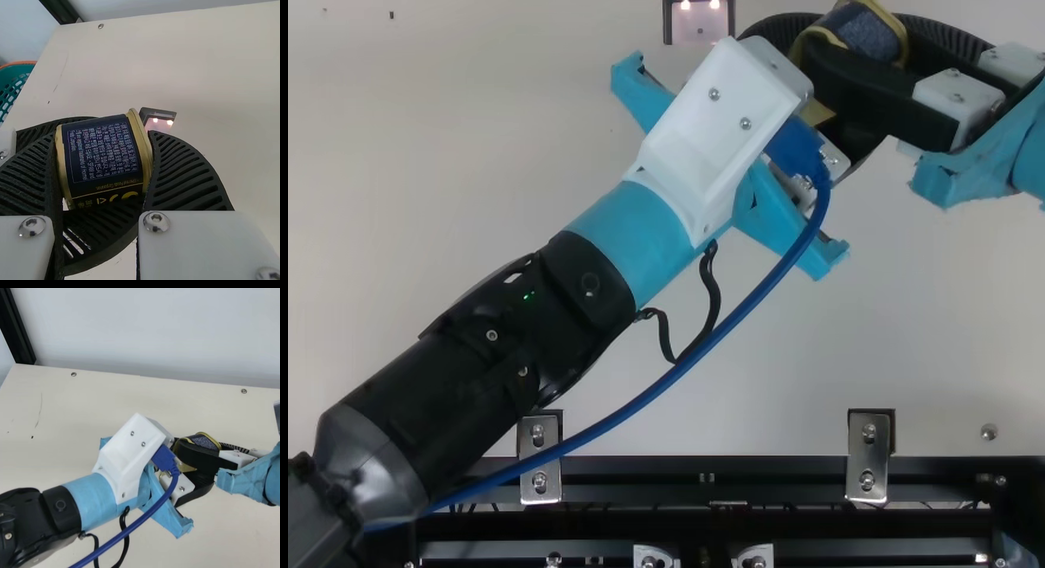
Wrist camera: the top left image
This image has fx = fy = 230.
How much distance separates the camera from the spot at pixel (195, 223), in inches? The depth is 2.5 in.
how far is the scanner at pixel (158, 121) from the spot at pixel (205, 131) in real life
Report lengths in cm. My estimate is 7.2 cm.
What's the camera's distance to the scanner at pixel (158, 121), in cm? 34.9 cm.
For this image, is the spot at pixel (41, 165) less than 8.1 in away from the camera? yep
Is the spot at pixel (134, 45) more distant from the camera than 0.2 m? yep
